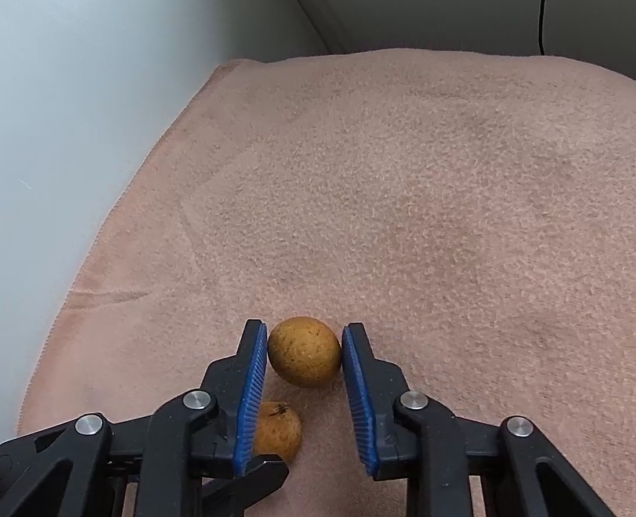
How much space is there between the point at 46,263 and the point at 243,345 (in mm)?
214

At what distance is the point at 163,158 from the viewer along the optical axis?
0.256 m

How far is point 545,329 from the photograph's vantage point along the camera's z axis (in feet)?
0.328

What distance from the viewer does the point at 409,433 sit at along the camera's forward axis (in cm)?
7.2

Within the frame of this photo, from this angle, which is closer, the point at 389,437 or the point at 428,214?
the point at 389,437

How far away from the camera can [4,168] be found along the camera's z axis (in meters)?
0.168

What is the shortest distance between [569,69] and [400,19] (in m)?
0.225

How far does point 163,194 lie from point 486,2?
12.28 inches

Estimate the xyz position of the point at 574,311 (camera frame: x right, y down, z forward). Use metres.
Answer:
(0.086, 0.019, 0.097)

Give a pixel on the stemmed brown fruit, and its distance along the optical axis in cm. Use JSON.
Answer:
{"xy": [280, 433], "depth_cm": 11.4}

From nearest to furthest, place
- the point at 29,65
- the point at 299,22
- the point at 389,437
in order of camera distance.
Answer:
the point at 389,437 → the point at 29,65 → the point at 299,22

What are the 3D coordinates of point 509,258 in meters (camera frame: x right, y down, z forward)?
(0.069, 0.001, 0.115)

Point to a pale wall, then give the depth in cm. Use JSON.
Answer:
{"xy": [8, 137], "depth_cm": 16.4}

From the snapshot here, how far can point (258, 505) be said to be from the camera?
117 mm

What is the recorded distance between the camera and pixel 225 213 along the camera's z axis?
197 millimetres

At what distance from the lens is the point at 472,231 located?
12.6cm

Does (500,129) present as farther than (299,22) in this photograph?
No

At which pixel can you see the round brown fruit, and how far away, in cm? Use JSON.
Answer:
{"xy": [305, 355], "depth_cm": 11.6}

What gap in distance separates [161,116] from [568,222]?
0.291 meters

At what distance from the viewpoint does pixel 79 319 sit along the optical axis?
0.727 ft
